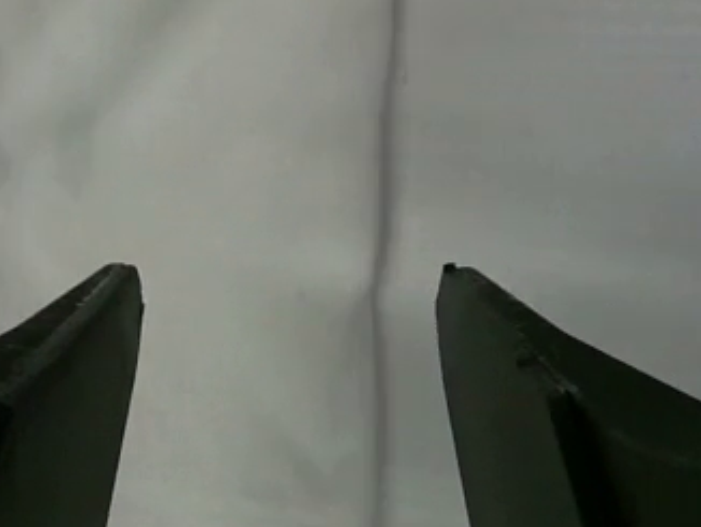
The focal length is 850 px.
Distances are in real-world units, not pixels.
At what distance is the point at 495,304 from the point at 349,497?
0.389ft

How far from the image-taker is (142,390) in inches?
8.77

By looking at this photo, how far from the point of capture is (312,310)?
21.1 cm

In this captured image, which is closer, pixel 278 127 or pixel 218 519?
pixel 278 127

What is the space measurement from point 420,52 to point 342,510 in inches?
4.67

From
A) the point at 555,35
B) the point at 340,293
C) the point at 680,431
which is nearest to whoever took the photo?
the point at 680,431

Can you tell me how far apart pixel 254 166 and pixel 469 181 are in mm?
51

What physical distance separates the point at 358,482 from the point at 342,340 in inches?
1.52

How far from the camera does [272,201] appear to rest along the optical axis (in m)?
0.204

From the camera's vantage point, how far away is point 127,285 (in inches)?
5.50

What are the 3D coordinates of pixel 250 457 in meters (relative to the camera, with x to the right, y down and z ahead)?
(-0.026, 0.050, 0.225)

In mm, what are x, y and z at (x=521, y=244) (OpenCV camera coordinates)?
(39, -5, 202)

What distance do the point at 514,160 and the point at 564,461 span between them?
121mm

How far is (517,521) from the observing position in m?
0.102

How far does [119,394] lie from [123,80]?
9.2 centimetres

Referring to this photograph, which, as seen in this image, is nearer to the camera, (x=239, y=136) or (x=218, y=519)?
(x=239, y=136)

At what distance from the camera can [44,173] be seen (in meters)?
0.207

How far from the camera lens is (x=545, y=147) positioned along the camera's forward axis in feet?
0.637

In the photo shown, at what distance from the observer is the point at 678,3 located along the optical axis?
0.592 ft

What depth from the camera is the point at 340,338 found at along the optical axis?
213 mm

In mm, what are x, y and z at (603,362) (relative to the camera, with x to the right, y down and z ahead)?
(29, 11, 101)

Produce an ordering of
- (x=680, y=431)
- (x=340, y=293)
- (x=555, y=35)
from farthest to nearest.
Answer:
(x=340, y=293)
(x=555, y=35)
(x=680, y=431)

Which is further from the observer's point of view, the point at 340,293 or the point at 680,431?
the point at 340,293
